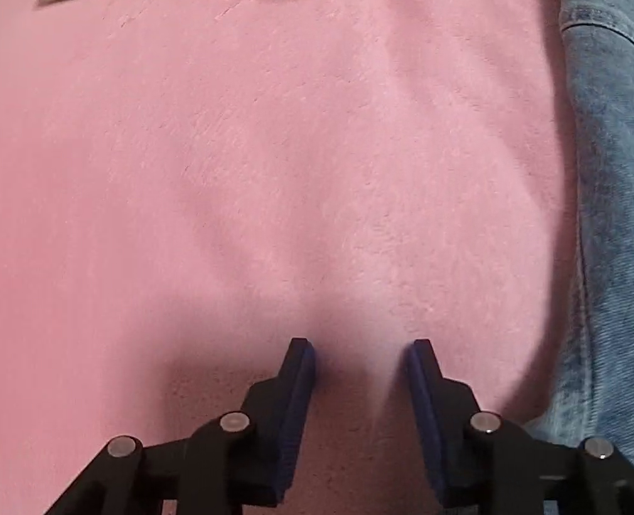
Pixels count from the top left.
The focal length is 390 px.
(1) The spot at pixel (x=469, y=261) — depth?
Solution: 11.1 centimetres
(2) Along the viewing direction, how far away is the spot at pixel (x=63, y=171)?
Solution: 14.8 centimetres
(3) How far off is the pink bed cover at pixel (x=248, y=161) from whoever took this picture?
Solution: 13.0 centimetres
